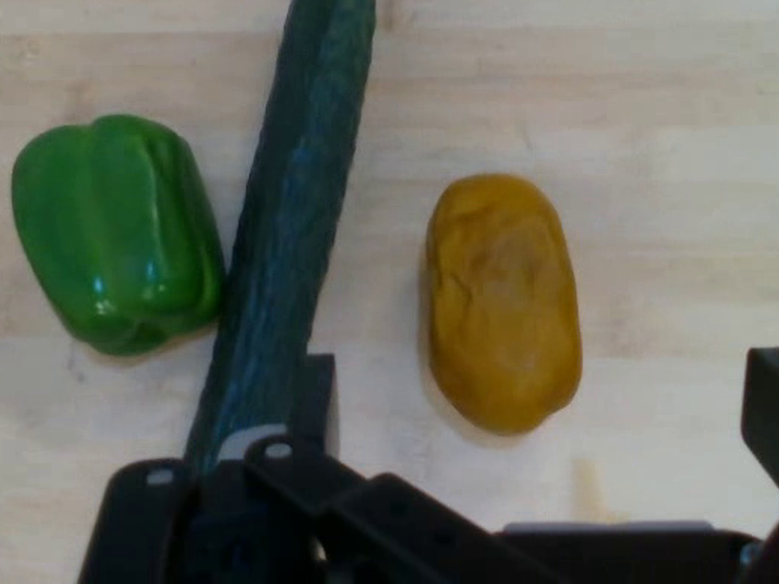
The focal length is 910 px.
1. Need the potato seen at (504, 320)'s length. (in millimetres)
92mm
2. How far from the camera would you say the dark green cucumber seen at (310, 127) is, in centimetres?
35.9cm
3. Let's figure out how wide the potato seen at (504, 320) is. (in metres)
0.050m
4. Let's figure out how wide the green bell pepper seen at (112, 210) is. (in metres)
0.070m
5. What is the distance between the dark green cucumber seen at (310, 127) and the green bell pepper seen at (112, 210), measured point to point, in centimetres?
8.2cm
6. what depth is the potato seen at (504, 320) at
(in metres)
0.307m
